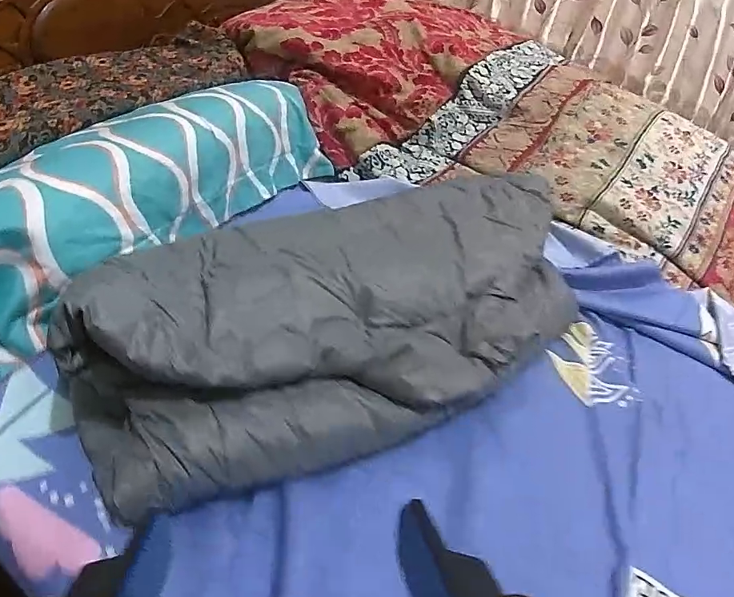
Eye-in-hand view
From the camera, how far is the grey jacket at [302, 337]? A rough figure will do.
=> roughly 30cm
Find the blue sheet. Give the pixel, then the depth in centimeters.
=> [479, 490], 32cm
What's the depth of the point at [673, 470] in this frame? A rough figure will do.
=> roughly 36cm
Locate the teal pillow with one point.
=> [86, 209]
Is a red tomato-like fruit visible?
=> no
